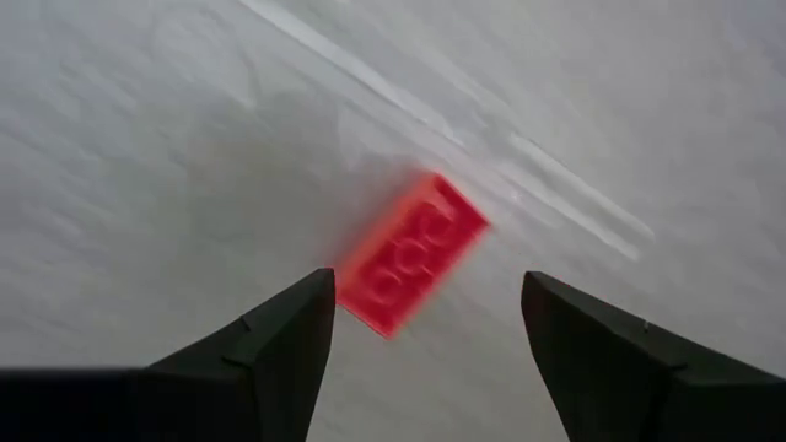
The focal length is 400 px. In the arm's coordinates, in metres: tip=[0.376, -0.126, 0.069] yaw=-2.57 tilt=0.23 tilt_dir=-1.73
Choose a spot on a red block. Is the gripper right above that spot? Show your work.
Red block: at (391, 271)
Where the gripper would land: (402, 246)
Error right in the image ~ -0.004 m
Error up in the image ~ -0.010 m
Image right, in the arm's axes = (cos(yaw), sin(yaw)) = (cos(-2.57), sin(-2.57)) = (-0.841, -0.541)
Image up, in the arm's axes = (-sin(yaw), cos(yaw)) = (0.541, -0.841)
Move = error right * image right + error up * image up = -0.004 * (-0.841, -0.541) + (-0.010) * (0.541, -0.841) = (-0.002, 0.011) m
New position = tip + move = (0.376, -0.126) + (-0.002, 0.011) = (0.374, -0.115) m
Length of the move = sqrt((-0.002)**2 + 0.011**2) = 0.011 m
Lined up (within 0.02 m)? 0.011 < 0.02, so yes
